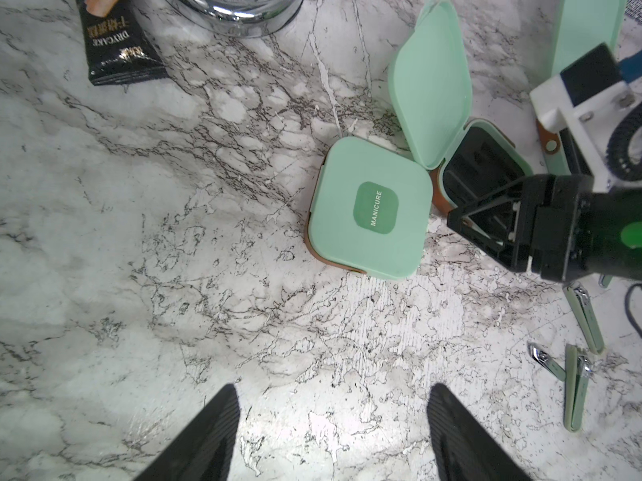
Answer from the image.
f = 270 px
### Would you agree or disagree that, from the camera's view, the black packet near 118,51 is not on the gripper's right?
agree

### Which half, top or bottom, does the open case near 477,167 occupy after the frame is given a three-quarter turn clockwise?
top

